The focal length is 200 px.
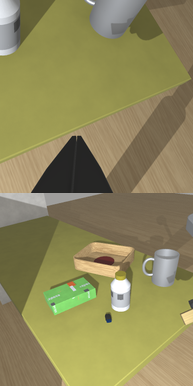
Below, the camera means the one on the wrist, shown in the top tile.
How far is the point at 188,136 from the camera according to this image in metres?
1.143

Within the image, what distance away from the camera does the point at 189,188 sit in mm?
1025

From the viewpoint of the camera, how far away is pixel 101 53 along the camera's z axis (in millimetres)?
368

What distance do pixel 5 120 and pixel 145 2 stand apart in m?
0.278

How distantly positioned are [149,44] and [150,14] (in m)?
0.086

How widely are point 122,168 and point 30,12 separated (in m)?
0.804

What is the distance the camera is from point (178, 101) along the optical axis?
3.980ft

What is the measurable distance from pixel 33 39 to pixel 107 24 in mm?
130

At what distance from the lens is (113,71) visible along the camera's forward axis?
0.363 m

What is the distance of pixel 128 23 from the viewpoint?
1.186ft

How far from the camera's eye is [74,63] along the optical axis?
0.342 meters

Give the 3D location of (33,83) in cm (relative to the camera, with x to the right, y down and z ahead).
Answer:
(-9.5, -1.9, 30.5)

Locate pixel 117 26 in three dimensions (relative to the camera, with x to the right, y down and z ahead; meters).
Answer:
(0.037, -0.124, 0.357)

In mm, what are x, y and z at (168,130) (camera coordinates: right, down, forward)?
(395, 185, 1113)

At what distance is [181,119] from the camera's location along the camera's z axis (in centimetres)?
117.2

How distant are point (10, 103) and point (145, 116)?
908 millimetres

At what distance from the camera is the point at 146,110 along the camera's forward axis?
1115 millimetres
